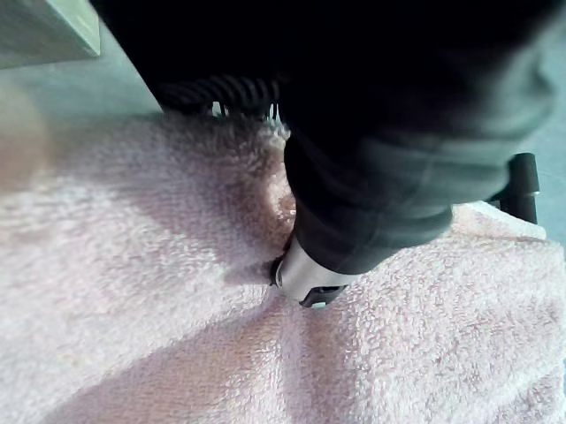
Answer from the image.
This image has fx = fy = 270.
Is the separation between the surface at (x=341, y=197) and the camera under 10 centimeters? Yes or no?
yes
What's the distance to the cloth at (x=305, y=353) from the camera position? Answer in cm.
10.6
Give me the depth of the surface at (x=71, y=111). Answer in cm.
10.2
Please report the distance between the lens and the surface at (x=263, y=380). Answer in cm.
10.4
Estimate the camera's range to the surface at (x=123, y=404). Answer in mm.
103
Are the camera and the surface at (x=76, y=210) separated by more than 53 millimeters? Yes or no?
yes
